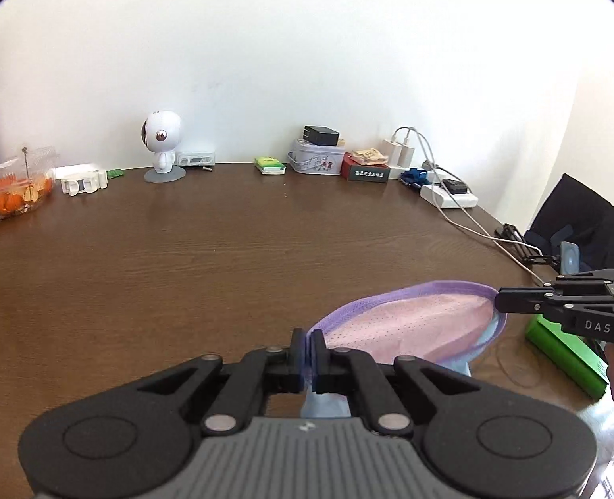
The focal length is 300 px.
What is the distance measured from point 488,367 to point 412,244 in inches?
9.03

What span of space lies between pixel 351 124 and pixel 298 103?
14.1 centimetres

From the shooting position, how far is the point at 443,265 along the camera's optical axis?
1.315 ft

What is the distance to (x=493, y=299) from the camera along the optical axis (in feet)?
0.667

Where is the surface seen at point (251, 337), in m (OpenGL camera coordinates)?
(-0.049, -0.077, -0.252)

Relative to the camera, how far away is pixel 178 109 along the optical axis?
0.527 metres

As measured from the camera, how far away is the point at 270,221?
0.429 m

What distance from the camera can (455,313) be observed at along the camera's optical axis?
191 millimetres

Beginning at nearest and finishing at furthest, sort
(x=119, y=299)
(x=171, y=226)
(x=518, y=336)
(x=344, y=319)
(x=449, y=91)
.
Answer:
(x=344, y=319) < (x=119, y=299) < (x=518, y=336) < (x=171, y=226) < (x=449, y=91)

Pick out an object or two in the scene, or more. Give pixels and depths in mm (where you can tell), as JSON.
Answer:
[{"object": "white round-headed figurine", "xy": [162, 147], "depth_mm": 470}, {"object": "tin box", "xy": [315, 161], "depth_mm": 610}, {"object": "brown tabletop", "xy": [230, 249], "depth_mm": 358}, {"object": "green box", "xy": [563, 356]}, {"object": "white power strip", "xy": [445, 198], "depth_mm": 574}, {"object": "dark red box", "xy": [366, 171], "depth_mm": 631}]

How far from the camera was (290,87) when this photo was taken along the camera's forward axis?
575 millimetres

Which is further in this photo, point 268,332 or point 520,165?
point 520,165

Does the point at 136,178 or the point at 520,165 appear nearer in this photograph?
the point at 136,178

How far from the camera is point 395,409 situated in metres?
0.061

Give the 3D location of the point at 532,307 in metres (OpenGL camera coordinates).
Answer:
(0.169, -0.041, -0.172)

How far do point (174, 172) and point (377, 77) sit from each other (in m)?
0.504

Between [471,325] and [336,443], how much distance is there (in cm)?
18.4

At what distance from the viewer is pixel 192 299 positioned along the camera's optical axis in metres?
0.278
